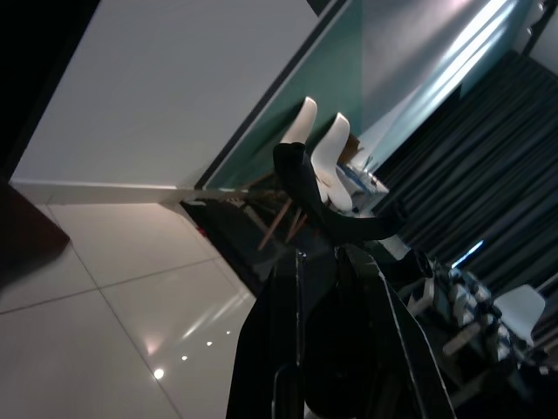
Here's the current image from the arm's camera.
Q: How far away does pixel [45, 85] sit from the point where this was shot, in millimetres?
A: around 868 mm
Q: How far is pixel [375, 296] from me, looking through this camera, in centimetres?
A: around 7.9 cm
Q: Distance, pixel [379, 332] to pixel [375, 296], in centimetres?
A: around 1.0 cm
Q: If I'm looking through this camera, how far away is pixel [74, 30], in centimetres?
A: around 82.4 cm
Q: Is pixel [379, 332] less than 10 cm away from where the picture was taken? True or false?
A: true
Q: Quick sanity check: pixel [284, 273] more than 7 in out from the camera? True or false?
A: false
